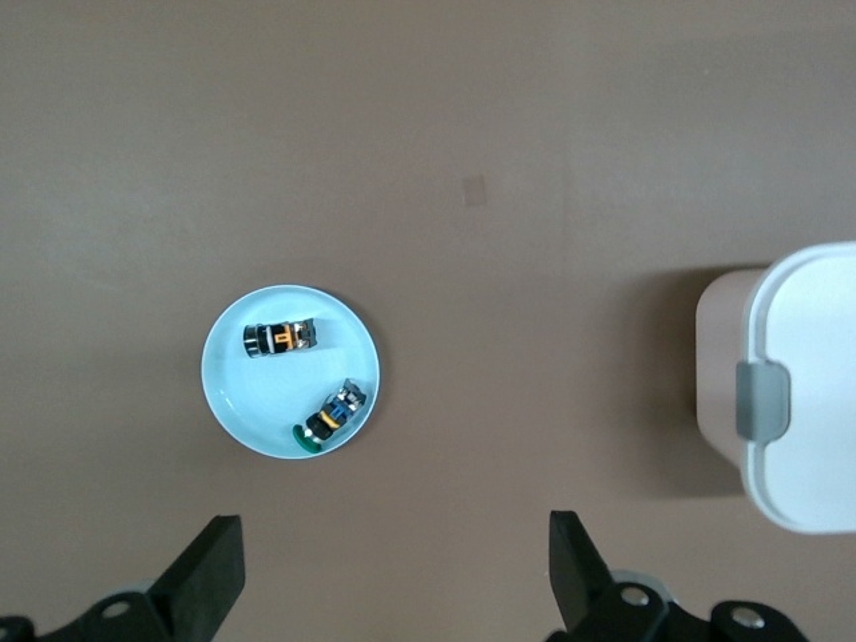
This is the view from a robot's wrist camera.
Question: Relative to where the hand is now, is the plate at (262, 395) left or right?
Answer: left

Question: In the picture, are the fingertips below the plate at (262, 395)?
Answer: yes

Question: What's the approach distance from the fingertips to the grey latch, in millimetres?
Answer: 241

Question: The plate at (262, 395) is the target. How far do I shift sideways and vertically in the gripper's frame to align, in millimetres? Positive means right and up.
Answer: -174, -47

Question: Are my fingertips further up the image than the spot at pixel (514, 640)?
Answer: yes

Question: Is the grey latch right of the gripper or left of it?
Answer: right

